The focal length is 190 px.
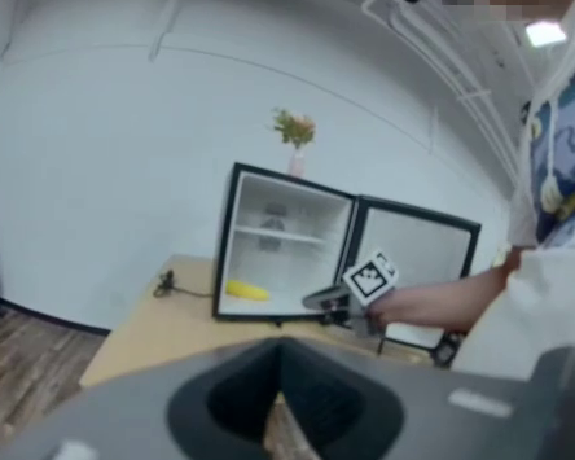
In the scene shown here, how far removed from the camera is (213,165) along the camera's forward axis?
1.168 m

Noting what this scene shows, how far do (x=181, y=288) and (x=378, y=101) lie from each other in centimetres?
215.6

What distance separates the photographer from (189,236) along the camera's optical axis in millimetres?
1155

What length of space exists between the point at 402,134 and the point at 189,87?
1.923m

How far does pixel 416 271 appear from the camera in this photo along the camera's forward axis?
0.544 meters

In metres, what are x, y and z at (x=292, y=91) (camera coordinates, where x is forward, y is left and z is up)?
(1.303, -0.040, 1.046)

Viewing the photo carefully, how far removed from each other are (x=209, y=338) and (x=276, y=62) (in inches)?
69.37

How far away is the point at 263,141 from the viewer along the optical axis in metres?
1.266

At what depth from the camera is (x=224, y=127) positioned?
1.167 m

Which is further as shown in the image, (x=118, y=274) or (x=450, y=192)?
(x=450, y=192)

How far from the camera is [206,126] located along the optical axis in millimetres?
1126

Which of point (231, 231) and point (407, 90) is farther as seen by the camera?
point (407, 90)

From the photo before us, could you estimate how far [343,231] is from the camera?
64.9 centimetres

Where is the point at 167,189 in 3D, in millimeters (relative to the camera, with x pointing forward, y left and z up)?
(1083, 742, 258)

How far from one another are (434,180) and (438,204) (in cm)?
28.4

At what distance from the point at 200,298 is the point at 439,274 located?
0.833 m

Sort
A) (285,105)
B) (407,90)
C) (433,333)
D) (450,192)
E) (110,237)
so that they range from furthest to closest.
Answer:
(450,192), (407,90), (285,105), (110,237), (433,333)

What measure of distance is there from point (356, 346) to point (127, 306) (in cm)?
140.3

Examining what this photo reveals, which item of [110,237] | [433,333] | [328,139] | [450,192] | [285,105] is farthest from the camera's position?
[450,192]

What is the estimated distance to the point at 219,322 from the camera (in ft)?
1.845

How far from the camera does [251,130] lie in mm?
1230

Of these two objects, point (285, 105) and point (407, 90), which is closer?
point (285, 105)

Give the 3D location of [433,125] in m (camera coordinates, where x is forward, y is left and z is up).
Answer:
(1.880, -1.737, 1.268)
